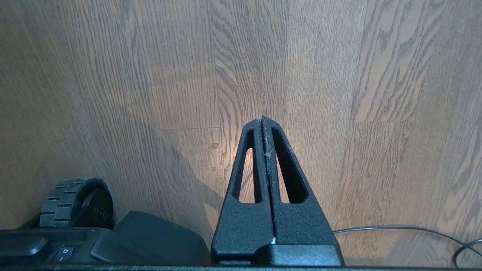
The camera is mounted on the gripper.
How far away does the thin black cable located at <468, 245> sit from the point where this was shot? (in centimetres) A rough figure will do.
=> 59
